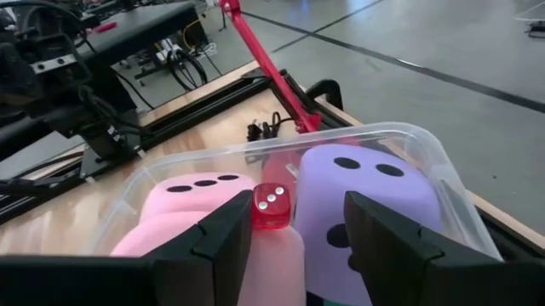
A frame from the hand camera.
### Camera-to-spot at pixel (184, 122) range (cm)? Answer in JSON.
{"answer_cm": 58.5}

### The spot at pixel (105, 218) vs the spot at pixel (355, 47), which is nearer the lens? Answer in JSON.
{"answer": "spot at pixel (105, 218)"}

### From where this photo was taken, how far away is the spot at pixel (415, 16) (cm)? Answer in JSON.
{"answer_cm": 249.8}

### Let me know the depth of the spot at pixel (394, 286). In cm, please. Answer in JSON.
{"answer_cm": 7.0}

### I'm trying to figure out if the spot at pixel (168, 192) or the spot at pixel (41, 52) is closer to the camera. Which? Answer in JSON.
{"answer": "spot at pixel (168, 192)"}

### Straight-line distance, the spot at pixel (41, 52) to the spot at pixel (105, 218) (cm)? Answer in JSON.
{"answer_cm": 23.6}

